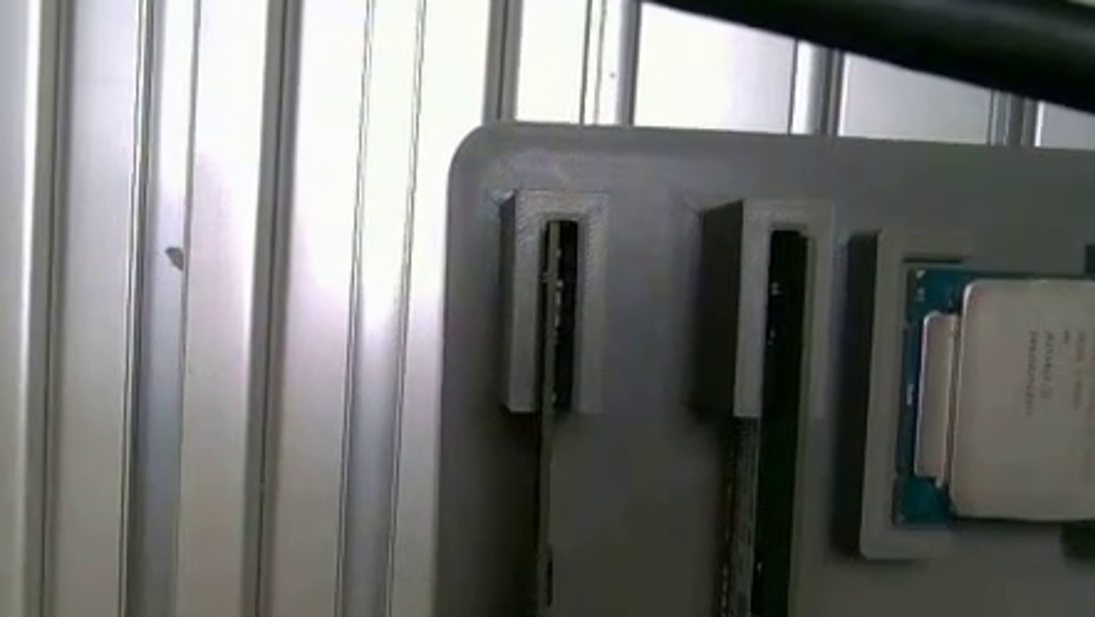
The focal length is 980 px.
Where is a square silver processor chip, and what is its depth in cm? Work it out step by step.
Location: (1046, 382)
Edge pixels: (1044, 518), (1056, 281)
Size in the image = sqrt((1056 - 1044)^2 + (518 - 281)^2) = 237 px
Physical size: about 4.2 cm
Distance from the camera = focal length * physical size / size in the image = 980 * 4.2 / 237 = 17.4 cm
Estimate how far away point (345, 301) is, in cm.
18.1
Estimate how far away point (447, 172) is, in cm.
18.0
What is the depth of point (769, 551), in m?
0.16
